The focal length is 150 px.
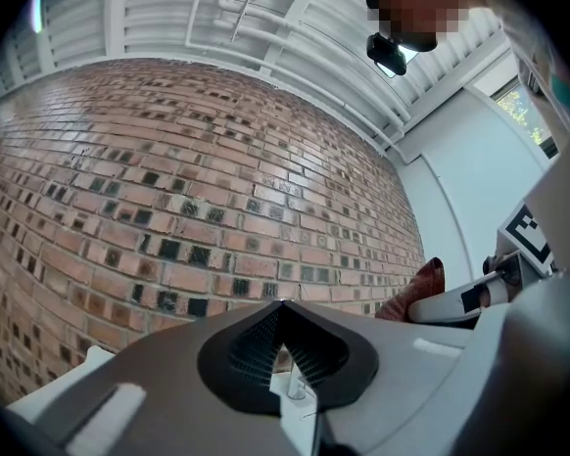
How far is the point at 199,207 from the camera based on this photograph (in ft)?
1.213

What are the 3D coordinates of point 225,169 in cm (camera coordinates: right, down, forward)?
(-19.4, -19.4, 44.8)

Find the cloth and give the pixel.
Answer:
[416, 289]

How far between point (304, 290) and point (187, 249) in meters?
0.348

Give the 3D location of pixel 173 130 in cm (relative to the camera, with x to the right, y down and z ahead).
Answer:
(-40.4, -36.5, 40.6)

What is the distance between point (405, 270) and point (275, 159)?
0.998 metres

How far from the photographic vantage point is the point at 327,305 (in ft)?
1.453

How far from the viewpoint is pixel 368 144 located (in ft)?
4.243

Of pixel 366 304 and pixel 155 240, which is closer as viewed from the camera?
pixel 155 240

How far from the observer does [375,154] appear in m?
1.273

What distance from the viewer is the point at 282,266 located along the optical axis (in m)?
0.423

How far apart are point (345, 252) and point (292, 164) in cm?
42.3

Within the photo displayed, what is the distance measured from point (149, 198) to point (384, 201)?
1233mm

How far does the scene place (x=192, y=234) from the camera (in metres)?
0.340

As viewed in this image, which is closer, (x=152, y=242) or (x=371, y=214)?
(x=152, y=242)

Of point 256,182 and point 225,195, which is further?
point 256,182

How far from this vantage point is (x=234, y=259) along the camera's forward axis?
1.211ft

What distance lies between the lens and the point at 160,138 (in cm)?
37.2
